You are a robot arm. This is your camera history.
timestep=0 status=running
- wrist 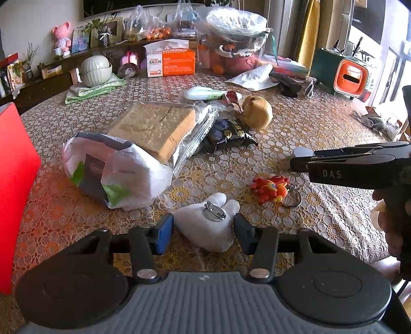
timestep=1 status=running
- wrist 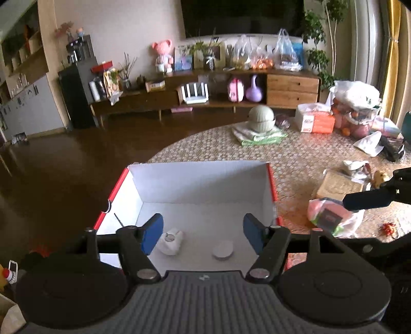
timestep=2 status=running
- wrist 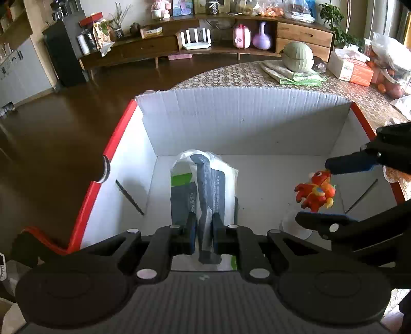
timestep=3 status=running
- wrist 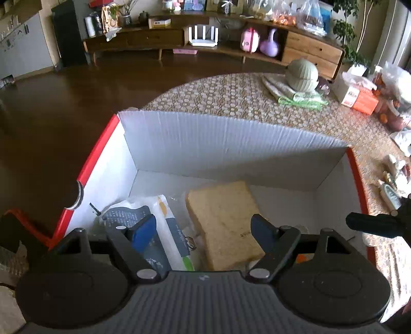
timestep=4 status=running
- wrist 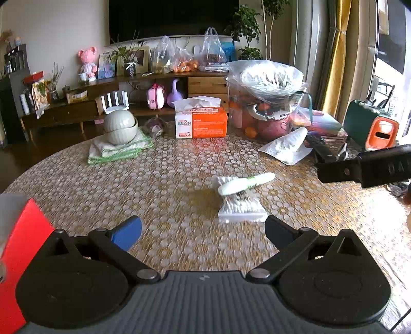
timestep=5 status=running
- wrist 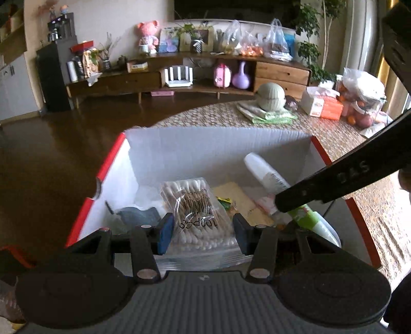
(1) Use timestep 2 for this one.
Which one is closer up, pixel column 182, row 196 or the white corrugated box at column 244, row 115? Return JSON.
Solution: {"answer": "pixel column 182, row 196"}
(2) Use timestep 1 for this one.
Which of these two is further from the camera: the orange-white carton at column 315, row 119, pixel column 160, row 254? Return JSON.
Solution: {"answer": "orange-white carton at column 315, row 119"}
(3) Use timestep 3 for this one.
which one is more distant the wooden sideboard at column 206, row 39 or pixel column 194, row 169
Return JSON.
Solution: {"answer": "wooden sideboard at column 206, row 39"}
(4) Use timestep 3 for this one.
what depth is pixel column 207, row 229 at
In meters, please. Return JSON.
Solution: {"answer_m": 0.198}
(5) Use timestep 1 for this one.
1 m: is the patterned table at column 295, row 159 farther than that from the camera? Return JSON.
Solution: {"answer": false}
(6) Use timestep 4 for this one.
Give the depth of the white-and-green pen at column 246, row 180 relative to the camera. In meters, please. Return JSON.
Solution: {"answer_m": 0.305}
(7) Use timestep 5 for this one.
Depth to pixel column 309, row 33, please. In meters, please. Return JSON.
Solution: {"answer_m": 1.229}
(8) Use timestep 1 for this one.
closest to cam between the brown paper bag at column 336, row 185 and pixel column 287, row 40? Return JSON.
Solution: {"answer": "brown paper bag at column 336, row 185"}
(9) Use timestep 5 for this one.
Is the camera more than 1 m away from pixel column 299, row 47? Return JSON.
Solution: {"answer": true}
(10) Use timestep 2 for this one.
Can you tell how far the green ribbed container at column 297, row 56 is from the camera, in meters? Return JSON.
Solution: {"answer_m": 0.377}
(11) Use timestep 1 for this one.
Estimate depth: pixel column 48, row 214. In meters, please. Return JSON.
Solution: {"answer_m": 1.162}
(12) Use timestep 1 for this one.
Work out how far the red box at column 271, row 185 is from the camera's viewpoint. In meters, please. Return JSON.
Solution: {"answer_m": 0.289}
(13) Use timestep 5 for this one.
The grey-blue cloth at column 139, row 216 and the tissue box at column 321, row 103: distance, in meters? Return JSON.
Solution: {"answer_m": 0.607}
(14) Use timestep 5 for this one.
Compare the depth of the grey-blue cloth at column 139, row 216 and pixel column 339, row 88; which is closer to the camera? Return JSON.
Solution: {"answer": "grey-blue cloth at column 139, row 216"}
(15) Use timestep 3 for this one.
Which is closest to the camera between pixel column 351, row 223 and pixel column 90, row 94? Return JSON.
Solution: {"answer": "pixel column 351, row 223"}
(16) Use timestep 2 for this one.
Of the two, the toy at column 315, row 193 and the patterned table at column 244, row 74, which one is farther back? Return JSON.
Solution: {"answer": "patterned table"}
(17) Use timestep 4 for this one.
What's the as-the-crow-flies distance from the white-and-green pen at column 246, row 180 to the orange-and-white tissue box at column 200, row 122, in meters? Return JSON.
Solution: {"answer_m": 0.223}
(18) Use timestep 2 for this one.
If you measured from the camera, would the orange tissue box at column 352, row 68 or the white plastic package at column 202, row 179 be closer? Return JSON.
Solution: {"answer": "white plastic package"}
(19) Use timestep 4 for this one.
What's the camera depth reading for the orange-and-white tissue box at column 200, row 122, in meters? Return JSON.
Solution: {"answer_m": 0.465}
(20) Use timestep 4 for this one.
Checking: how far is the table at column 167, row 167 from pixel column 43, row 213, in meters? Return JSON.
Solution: {"answer_m": 0.282}
